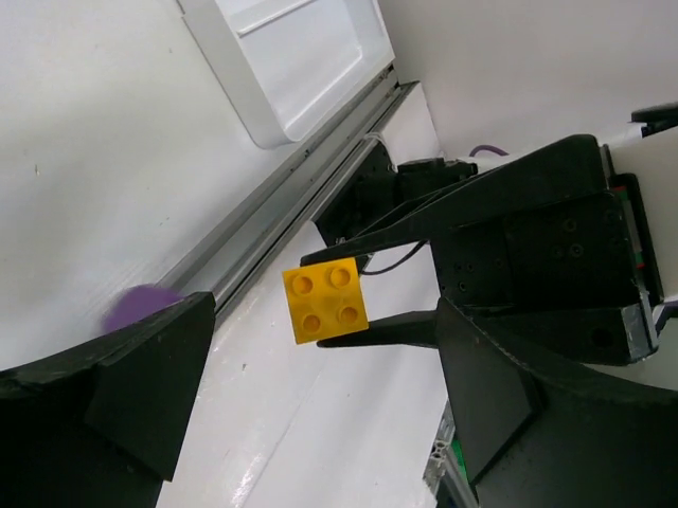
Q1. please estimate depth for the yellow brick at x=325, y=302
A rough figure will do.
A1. 0.17 m

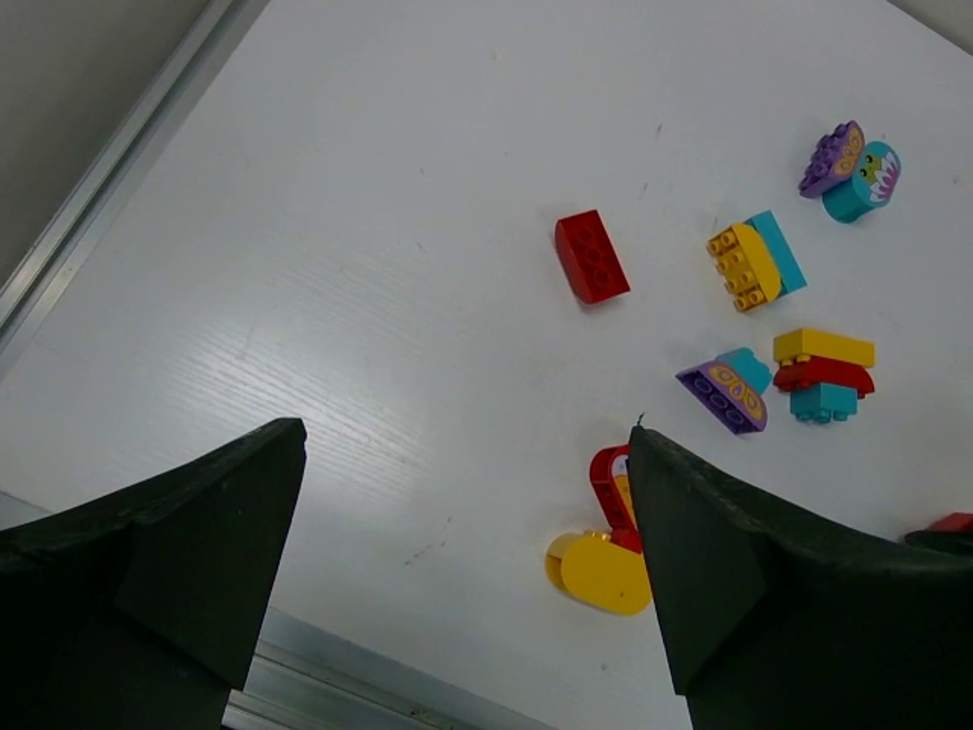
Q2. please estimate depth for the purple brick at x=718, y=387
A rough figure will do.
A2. 0.41 m

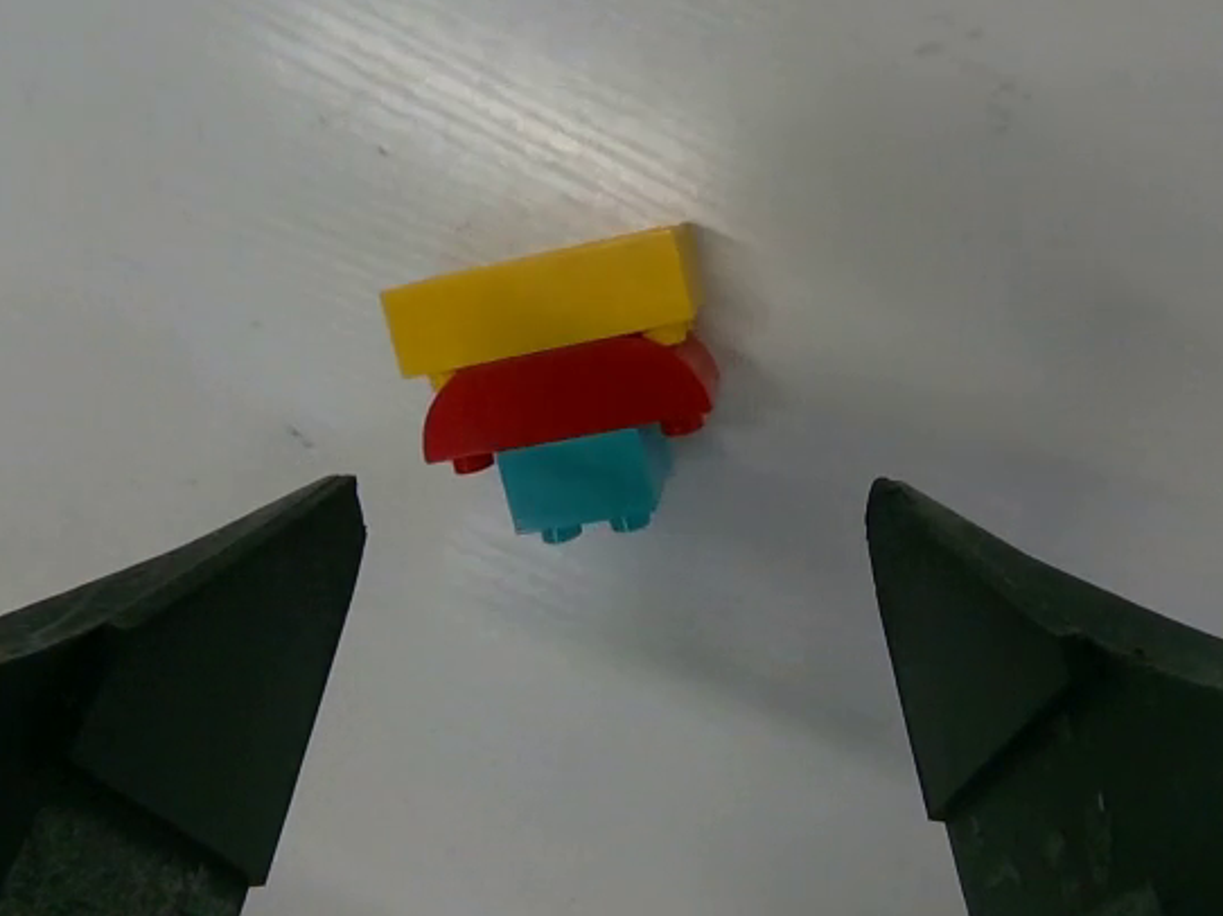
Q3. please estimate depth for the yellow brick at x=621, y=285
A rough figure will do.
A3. 0.18 m

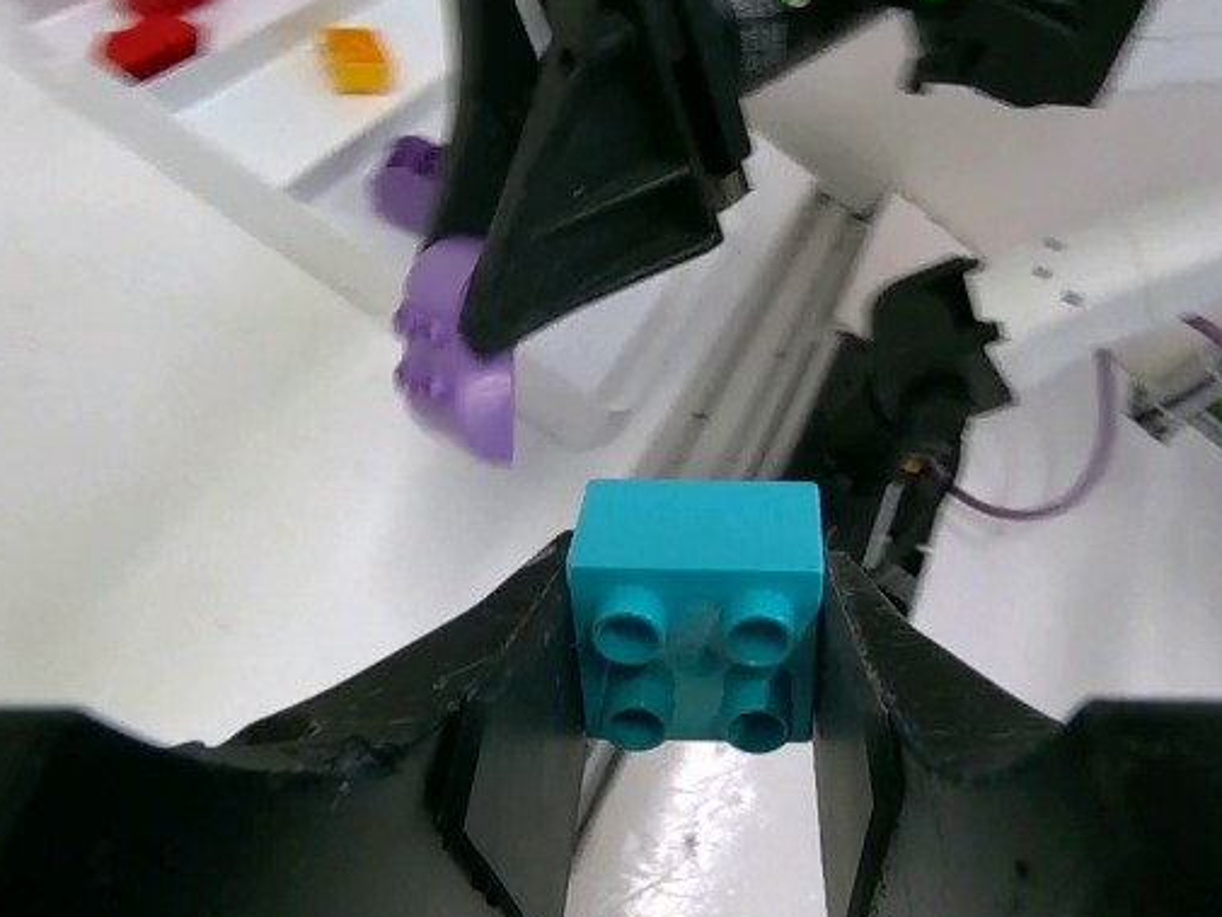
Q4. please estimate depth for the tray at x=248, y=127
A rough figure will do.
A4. 0.51 m

